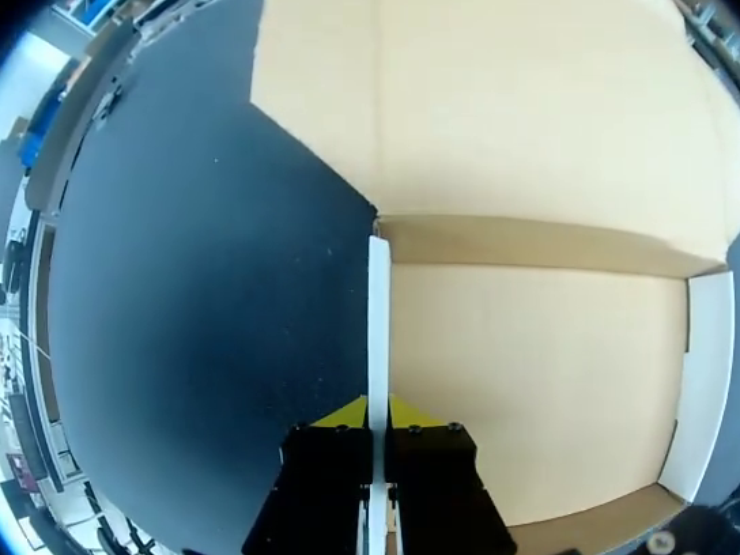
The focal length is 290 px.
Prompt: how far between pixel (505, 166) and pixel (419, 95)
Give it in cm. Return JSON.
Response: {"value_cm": 6.1}

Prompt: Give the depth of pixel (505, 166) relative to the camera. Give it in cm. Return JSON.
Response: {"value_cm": 12.5}

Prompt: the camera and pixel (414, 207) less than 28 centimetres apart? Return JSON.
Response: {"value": true}

